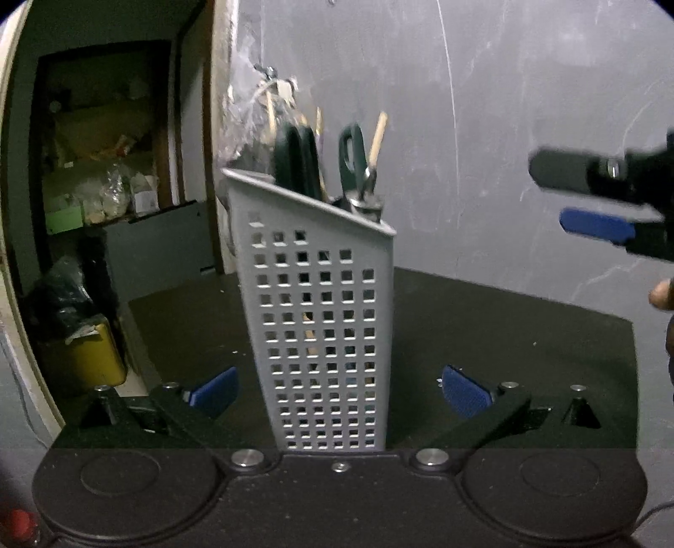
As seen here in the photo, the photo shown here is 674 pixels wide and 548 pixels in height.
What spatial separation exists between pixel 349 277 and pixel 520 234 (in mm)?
415

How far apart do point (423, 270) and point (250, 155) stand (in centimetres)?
41.7

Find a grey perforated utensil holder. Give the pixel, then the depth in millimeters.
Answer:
(319, 329), 152 millimeters

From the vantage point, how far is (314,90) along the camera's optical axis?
67.2 centimetres

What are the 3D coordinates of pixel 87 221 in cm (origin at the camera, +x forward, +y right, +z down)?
(146.3, -160.9, -44.4)

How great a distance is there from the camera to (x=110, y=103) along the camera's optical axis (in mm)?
1346

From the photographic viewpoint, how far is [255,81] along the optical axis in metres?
0.677

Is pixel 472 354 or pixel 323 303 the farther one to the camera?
pixel 472 354

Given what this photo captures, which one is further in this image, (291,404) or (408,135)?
(408,135)

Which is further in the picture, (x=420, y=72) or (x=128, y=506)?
(x=420, y=72)

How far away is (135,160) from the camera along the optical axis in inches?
62.35

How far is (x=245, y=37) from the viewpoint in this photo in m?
0.710

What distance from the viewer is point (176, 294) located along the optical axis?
54.4 cm

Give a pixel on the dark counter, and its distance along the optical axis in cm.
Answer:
[505,337], 33.0 cm

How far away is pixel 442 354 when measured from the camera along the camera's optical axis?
12.12 inches

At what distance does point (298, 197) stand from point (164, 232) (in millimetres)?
1188

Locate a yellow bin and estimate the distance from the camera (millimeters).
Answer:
[88, 358], 1242 millimeters

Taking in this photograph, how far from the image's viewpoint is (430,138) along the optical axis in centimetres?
50.6

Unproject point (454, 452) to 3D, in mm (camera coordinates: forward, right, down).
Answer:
(60, 24, 35)

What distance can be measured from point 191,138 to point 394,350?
169.5 centimetres
